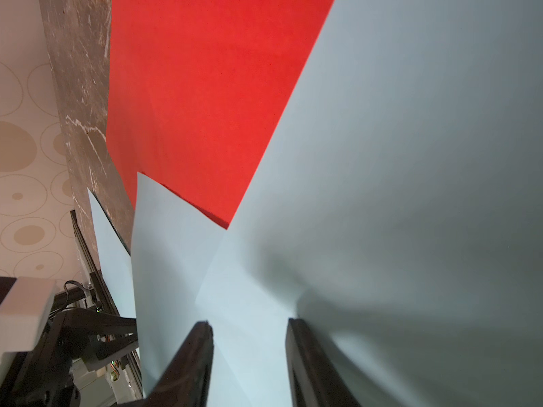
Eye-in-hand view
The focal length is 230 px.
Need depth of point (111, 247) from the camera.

0.309 meters

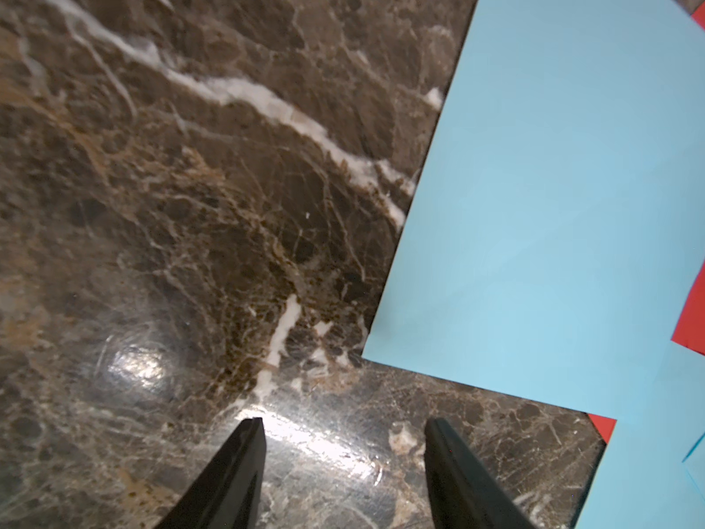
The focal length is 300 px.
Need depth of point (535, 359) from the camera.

0.152 meters

